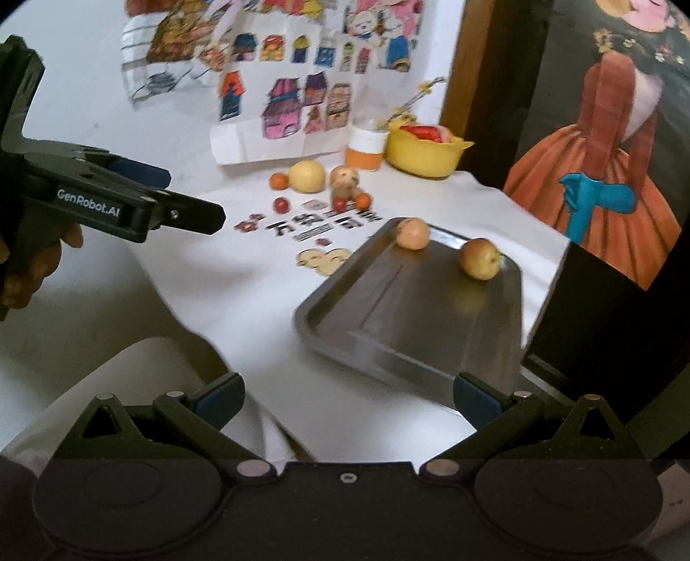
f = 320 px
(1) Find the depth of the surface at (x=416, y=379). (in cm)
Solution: 26.5 centimeters
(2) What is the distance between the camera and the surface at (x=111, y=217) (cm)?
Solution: 11.0 centimeters
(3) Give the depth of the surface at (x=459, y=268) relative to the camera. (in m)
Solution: 0.416 meters
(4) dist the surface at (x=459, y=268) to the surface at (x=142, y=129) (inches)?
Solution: 19.2 inches
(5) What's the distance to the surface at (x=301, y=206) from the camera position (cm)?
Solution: 48.7 centimeters
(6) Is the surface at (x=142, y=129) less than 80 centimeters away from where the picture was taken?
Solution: yes
